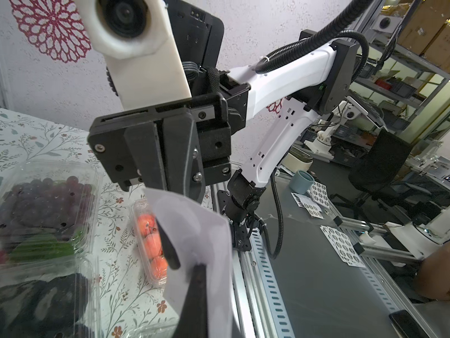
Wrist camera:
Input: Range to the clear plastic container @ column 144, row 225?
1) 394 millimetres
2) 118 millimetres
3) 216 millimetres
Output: 1
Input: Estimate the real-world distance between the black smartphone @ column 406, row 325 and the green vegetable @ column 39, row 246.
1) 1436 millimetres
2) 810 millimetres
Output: 2
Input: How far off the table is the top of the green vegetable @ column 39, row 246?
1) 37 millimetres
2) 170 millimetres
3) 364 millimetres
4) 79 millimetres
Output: 4
